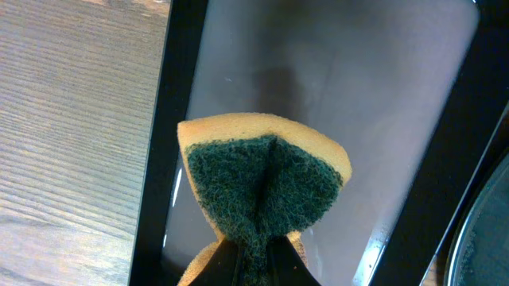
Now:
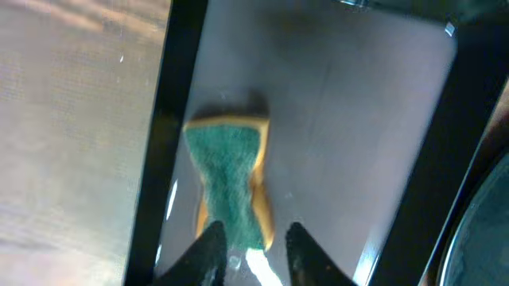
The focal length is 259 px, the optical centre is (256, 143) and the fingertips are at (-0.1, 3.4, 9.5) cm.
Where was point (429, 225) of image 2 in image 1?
[442, 203]
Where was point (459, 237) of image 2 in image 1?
[470, 222]
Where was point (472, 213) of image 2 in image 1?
[486, 196]
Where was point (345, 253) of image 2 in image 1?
[353, 238]
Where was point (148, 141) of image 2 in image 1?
[152, 129]
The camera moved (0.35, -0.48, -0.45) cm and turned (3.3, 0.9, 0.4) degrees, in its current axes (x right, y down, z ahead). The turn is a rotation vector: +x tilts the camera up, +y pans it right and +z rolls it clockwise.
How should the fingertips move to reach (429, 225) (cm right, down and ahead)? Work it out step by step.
Same point in image 1: (442, 203)
Lens distortion: small
Corrected for the turn = (442, 203) rotated by (-3.3, -0.9, -0.4) degrees = (439, 217)
Disparity in x = 439 − 429 = 10 px
Pixels from centre = 439 − 256 = 183 px
Depth = (focal length × move right − pixels from centre × move ahead) / disparity = (259 × 0.35 − 183 × (-0.45)) / 10 = (90.65 − (-82.35)) / 10 = 173 / 10 = 17.3 cm
Right of the camera = (x − centre x) × depth / focal length = (429 − 256) × 17.3 / 259 = 11.6 cm
Down from the camera = (y − centre y) × depth / focal length = (225 − 143) × 17.3 / 259 = 5.5 cm
From the fingertips = (right, down, depth) − fingertips = (11.6, 5.5, 17.3) − (-0.1, 3.4, 9.5) = (11.7, 2.1, 7.8) cm
Is that point where the fingertips would close? no
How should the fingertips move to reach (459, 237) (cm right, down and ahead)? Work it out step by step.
Same point in image 1: (470, 222)
Lens distortion: small
Corrected for the turn = (470, 222) rotated by (-3.3, -0.9, -0.4) degrees = (468, 236)
Disparity in x = 468 − 459 = 9 px, too small to triangulate
Depth by eye ≈ 17.5 cm
Right of the camera ≈ 13.9 cm
Down from the camera ≈ 6.5 cm
From the fingertips = (right, down, depth) − fingertips = (13.9, 6.5, 17.5) − (-0.1, 3.4, 9.5) = (14.0, 3.1, 8.0) cm
Is that point where the fingertips would close? no
